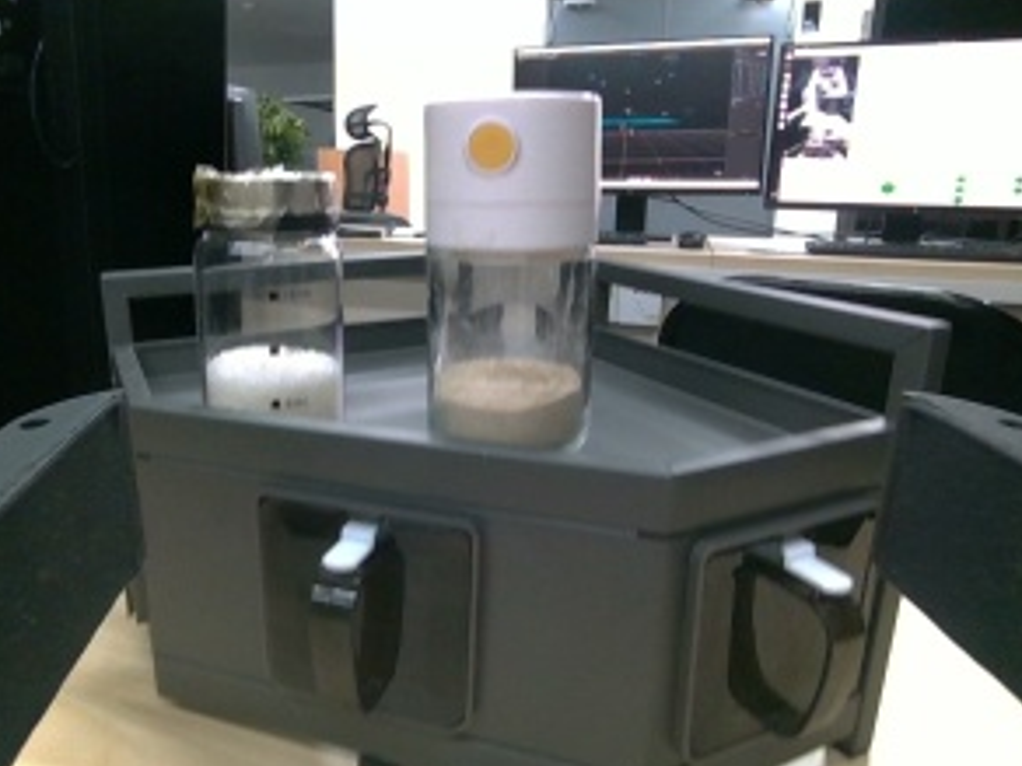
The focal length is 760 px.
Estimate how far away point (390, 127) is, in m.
3.33
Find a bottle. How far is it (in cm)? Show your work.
Position in the image: (512, 155)
Endpoints: (428, 269), (589, 269)
Apparent span = 589 - 428 = 161 px
Actual span ~ 5.0 cm
Depth = focal length * actual span / apparent span = 760 * 5.0 / 161 = 23.6 cm
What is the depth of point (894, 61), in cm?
165.5
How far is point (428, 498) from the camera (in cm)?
22.6
